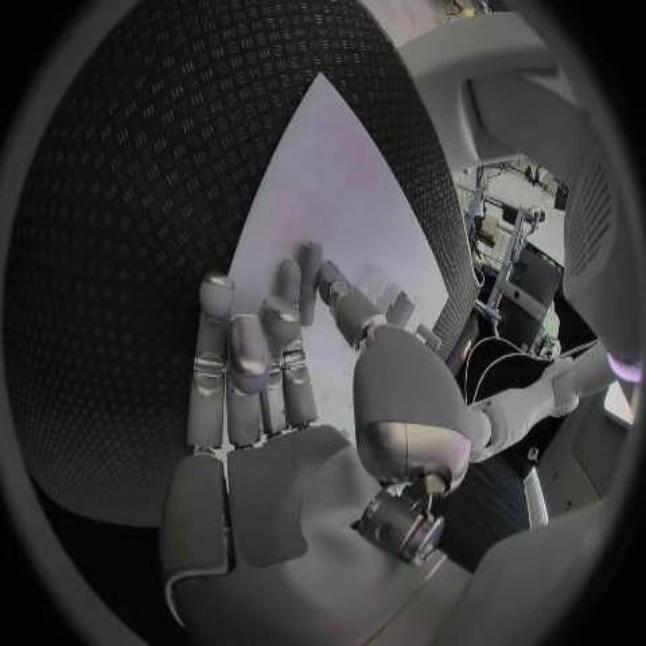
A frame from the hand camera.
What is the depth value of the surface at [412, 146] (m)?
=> 0.129 meters
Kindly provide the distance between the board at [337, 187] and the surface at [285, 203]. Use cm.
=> 3.9 centimeters
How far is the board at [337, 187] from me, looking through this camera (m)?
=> 0.113 meters
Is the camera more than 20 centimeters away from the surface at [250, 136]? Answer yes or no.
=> no
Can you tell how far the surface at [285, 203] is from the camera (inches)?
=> 4.0 inches
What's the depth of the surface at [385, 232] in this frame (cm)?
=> 15.4 centimeters
